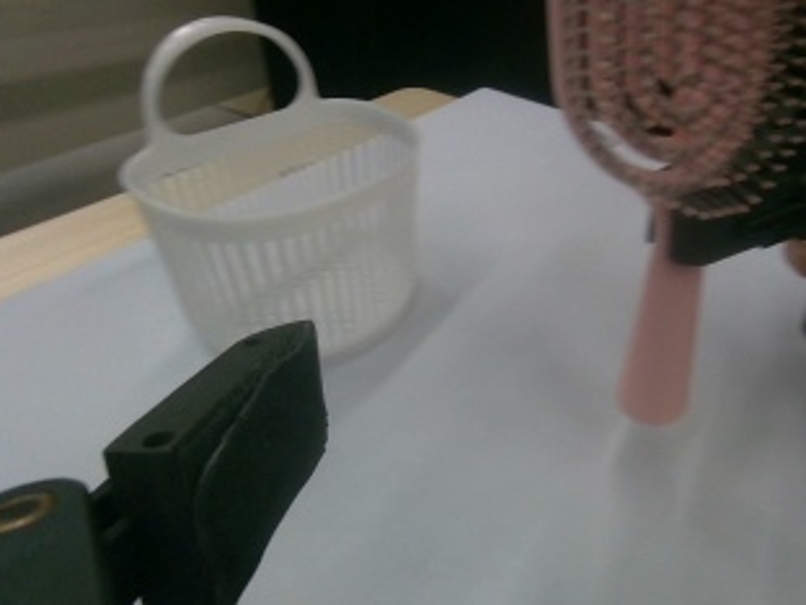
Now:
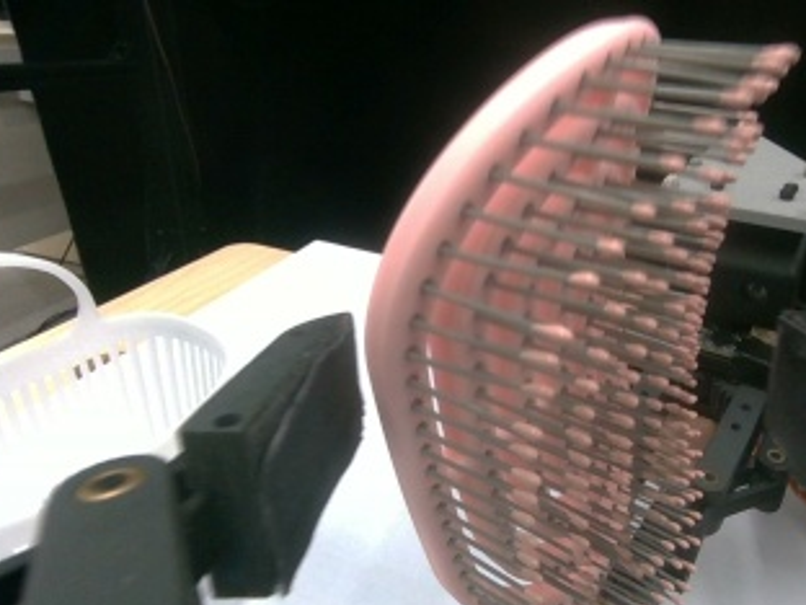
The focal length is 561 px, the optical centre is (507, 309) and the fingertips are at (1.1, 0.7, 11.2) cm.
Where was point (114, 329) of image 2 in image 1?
[326, 112]
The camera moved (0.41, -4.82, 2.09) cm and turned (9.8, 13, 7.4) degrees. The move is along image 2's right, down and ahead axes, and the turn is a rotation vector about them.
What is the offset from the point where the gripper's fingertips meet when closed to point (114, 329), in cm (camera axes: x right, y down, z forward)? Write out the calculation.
Same point in image 1: (326, 112)
Lens distortion: small
With the camera's turn undone = (326, 112) rotated by (-9.8, -13, -7.4) degrees = (163, 234)
Parallax in y = 234 - 329 = -95 px
Pixels from centre = 234 - 309 = -75 px
Depth = (focal length × move down - pixels from centre × move ahead) / parallax = (561 × (-4.82) - (-75) × 2.09) / (-95) = (-2704.02 - (-156.75)) / (-95) = -2547.27 / (-95) = 26.8 cm
Right of the camera ≈ -19.0 cm
Down from the camera ≈ 1.0 cm
From the fingertips = (right, down, depth) - fingertips = (-19.0, 1.0, 26.8) - (1.1, 0.7, 11.2) = (-20.1, 0.3, 15.6) cm
Is that point where the fingertips would close? no
